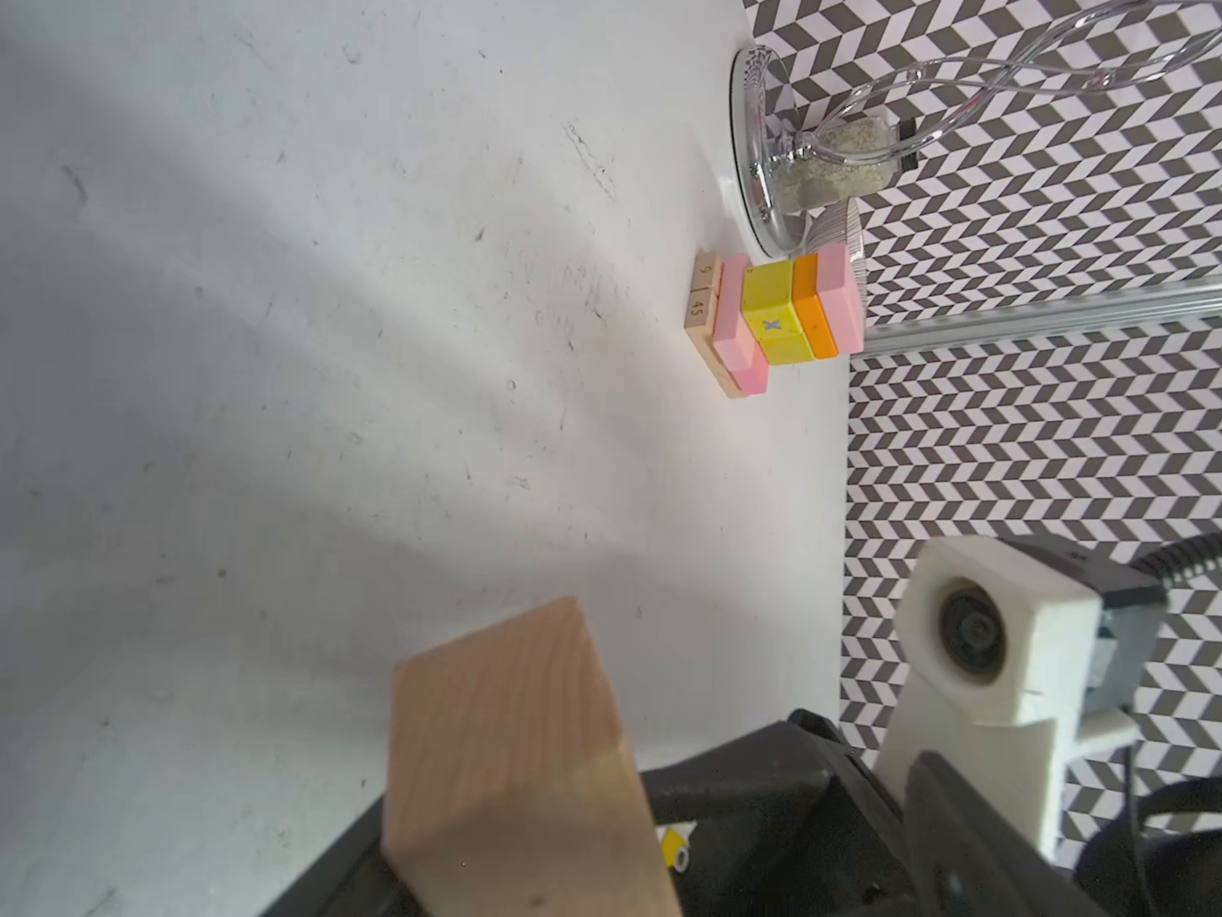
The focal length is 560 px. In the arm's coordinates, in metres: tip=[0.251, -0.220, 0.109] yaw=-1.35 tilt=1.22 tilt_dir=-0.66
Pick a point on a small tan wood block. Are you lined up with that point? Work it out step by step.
Small tan wood block: at (502, 799)
Going straight down, the gripper lands at: (305, 723)
Offset right in the image ≈ -0.036 m (measured parallel to the ground, though from here the point appears right of the landing spot)
Offset up in the image ≈ 0.009 m (measured parallel to the ground, though from here the point appears below the landing spot)
Image right, in the arm's axes = (cos(yaw), sin(yaw)) = (cos(-1.35), sin(-1.35)) = (0.219, -0.976)
Image up, in the arm's axes = (-sin(yaw), cos(yaw)) = (0.976, 0.219)
Move = offset right * image right + offset up * image up = -0.036 * (0.219, -0.976) + 0.009 * (0.976, 0.219) = (0.001, 0.037) m
Goal = tip + move = (0.251, -0.220) + (0.001, 0.037) = (0.252, -0.183) m
Length of the move = sqrt(0.001^2 + 0.037^2) = 0.037 m
Lined up (within 0.02 m)? 0.037 >= 0.02, so no
